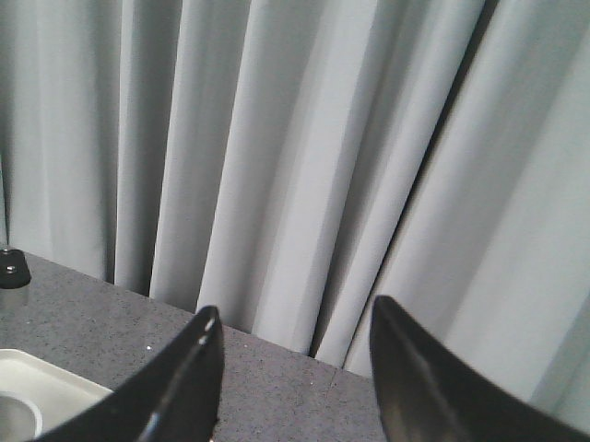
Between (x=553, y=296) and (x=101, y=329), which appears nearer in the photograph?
(x=553, y=296)

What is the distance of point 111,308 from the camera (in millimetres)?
676

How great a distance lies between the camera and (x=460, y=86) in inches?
21.49

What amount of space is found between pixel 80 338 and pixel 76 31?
1.352 ft

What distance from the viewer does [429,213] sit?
563mm

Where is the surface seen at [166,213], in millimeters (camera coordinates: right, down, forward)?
(-187, 4, 677)

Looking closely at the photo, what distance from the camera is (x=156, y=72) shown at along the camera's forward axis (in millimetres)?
639

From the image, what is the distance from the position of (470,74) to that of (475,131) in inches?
2.56

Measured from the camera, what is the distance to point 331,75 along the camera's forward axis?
552mm

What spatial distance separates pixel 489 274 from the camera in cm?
61.1

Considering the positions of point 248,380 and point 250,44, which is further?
point 248,380

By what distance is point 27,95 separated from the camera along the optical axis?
0.700 meters

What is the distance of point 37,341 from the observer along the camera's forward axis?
587mm

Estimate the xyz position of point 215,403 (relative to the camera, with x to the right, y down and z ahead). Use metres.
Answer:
(-0.016, 0.041, 0.098)

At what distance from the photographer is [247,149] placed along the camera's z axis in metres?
0.609

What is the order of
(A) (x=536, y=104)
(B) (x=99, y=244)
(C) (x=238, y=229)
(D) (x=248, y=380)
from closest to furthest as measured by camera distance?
1. (A) (x=536, y=104)
2. (D) (x=248, y=380)
3. (C) (x=238, y=229)
4. (B) (x=99, y=244)

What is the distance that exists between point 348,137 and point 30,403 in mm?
423

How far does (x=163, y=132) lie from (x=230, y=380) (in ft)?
1.208

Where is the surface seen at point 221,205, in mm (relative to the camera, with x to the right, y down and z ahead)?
(-98, -7, 630)

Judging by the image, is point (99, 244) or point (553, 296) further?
point (99, 244)

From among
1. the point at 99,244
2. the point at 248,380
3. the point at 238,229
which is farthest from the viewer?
the point at 99,244

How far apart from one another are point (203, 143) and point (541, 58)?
0.436 metres

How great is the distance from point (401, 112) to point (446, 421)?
0.529 metres
